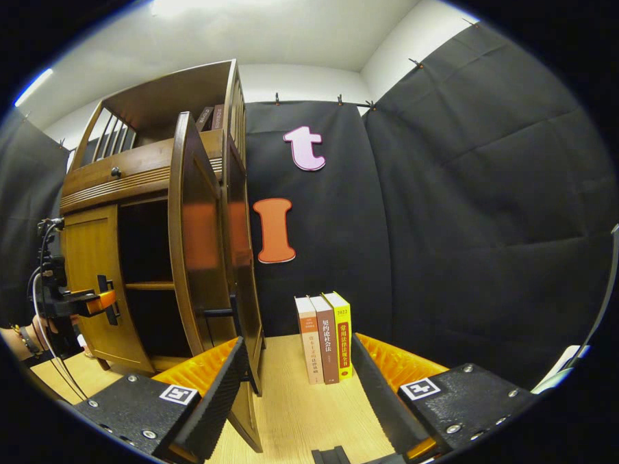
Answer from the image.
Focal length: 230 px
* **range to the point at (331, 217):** 39.0 inches
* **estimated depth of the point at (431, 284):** 30.2 inches
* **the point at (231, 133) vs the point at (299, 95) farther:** the point at (299, 95)
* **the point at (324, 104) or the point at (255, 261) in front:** the point at (255, 261)
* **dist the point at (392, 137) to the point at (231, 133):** 32.6 inches
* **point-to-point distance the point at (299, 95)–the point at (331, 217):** 59.0 inches
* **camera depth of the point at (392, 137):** 38.6 inches
